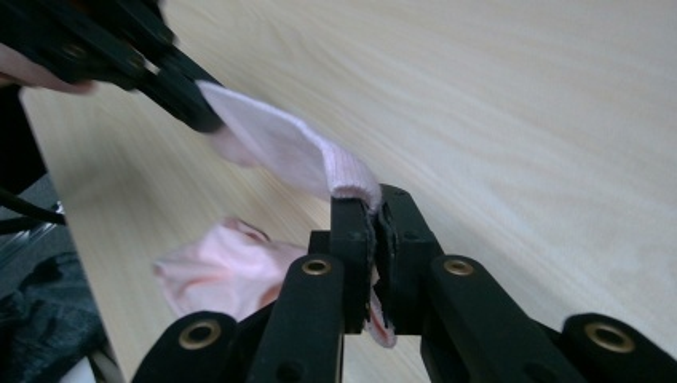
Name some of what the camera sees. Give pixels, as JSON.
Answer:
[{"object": "cuff", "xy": [288, 150]}]

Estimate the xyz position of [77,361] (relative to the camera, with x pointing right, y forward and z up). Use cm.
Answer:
(-22.8, 30.1, -14.9)

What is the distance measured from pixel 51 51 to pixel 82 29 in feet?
0.048

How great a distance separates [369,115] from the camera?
0.250 metres

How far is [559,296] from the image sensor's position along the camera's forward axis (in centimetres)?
16.9

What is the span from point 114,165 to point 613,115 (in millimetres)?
375

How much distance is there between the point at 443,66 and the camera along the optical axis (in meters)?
0.251

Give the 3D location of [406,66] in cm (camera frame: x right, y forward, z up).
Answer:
(5.1, 26.1, 9.4)

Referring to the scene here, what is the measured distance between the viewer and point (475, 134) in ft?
0.720

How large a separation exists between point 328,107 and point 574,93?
0.162 metres

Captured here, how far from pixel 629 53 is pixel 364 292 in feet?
0.813

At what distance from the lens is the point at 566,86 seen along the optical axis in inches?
8.52

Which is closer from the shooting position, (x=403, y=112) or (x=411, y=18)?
(x=403, y=112)

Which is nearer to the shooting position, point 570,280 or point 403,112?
point 570,280

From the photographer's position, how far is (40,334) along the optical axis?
30.0 cm

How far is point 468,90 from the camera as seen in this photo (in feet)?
0.774

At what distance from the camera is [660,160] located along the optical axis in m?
0.183
